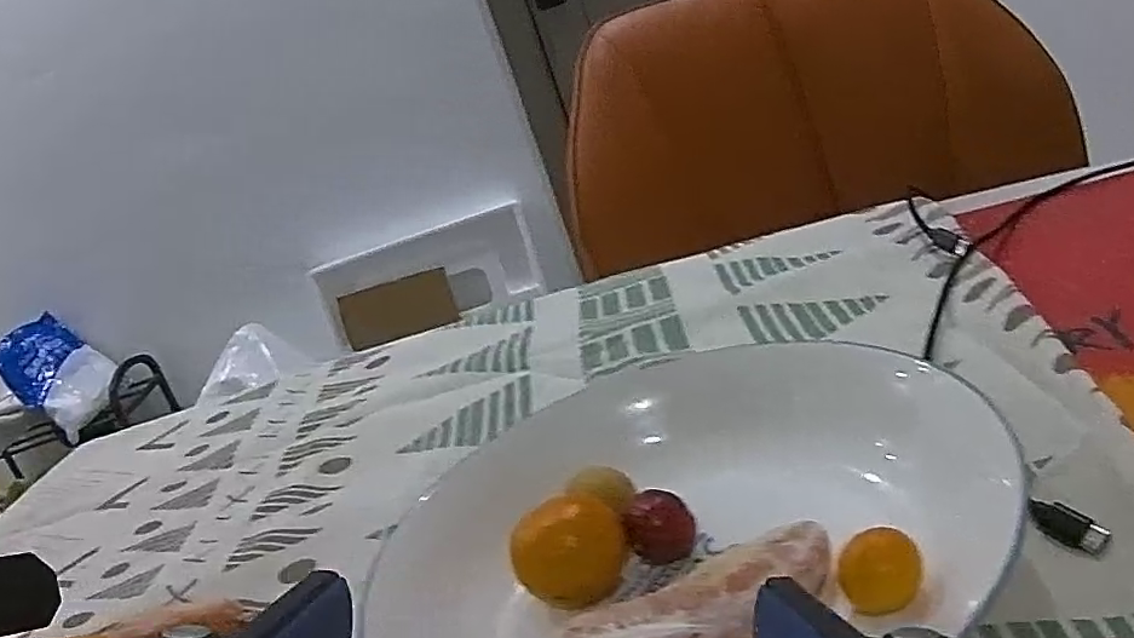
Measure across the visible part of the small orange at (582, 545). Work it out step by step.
Real size ≈ 3.7 cm
Endpoints: (517, 578), (621, 526)
Apparent size = sqrt((621 - 517)^2 + (578 - 526)^2) = 116 px
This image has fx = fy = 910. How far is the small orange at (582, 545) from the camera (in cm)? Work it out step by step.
Depth = focal length * real size / apparent size = 910 * 3.7 / 116 = 29.0 cm
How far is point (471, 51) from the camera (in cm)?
164.5
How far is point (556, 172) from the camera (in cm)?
173.2
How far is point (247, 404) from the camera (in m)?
0.599
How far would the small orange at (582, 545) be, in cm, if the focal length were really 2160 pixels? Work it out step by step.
Depth = focal length * real size / apparent size = 2160 * 3.7 / 116 = 68.9 cm
